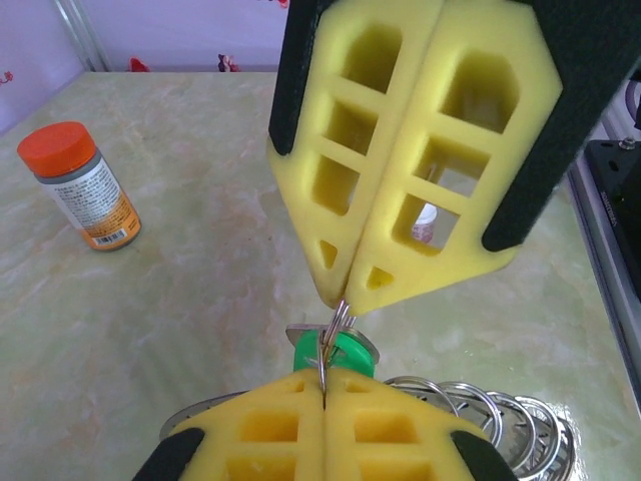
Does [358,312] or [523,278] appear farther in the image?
[523,278]

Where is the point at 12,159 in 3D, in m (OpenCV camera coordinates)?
(-0.394, -0.103, 0.499)

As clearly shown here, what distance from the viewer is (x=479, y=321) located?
0.945ft

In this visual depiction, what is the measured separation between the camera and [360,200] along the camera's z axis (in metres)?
0.07

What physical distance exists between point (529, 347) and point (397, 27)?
10.69 inches

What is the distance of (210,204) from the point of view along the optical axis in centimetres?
40.4

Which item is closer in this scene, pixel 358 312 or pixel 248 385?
pixel 358 312

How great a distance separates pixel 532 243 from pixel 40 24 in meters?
0.75

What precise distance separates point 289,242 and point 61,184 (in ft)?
0.62

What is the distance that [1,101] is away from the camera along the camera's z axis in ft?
1.84

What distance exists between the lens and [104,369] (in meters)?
0.29

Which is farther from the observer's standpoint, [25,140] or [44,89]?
[44,89]

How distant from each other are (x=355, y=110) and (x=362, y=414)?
0.06m

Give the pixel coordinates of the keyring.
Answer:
(501,411)

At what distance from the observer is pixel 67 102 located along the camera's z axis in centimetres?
59.7

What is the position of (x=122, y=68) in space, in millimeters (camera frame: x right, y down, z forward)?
(-362, -314, 713)

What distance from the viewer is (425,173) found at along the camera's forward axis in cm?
7.1

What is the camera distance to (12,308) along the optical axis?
33.5 cm
